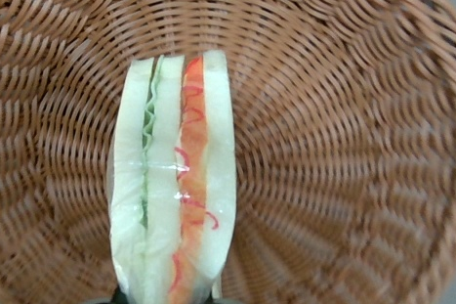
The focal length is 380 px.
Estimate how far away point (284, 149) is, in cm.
23.5
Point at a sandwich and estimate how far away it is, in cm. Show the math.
Pixel: (173, 204)
Endpoints: (110, 221), (234, 219)
Size in the image = sqrt((234 - 110)^2 + (221 - 219)^2) = 124 px
Real size ≈ 4.8 cm
Depth = focal length * real size / size in the image = 380 * 4.8 / 124 = 14.7 cm
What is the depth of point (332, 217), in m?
0.244
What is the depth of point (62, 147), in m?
0.247
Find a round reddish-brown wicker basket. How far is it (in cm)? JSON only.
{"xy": [352, 126], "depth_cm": 22.8}
